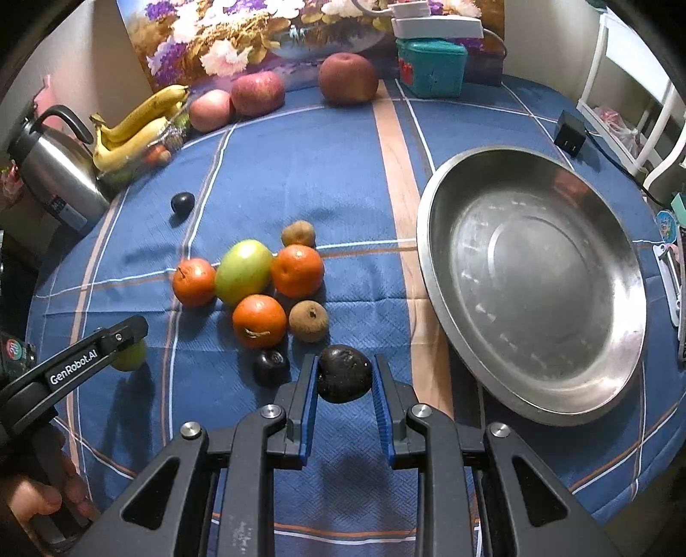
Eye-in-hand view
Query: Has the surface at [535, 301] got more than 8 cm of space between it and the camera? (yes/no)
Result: Yes.
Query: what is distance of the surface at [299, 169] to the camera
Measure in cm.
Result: About 23.7 cm.
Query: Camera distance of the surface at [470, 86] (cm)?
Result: About 27.5 cm.
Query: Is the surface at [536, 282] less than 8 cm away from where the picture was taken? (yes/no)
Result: No.
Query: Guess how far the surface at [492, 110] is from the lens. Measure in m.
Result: About 0.247 m.
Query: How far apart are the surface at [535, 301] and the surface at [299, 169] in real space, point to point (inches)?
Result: About 9.5 in.
